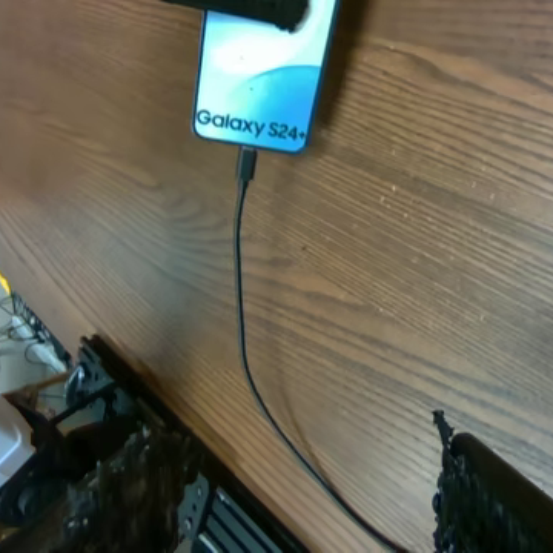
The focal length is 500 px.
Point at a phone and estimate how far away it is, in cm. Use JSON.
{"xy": [261, 69], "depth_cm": 30.3}
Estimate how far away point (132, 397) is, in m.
0.488
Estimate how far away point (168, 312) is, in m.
0.484
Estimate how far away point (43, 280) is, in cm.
65.2
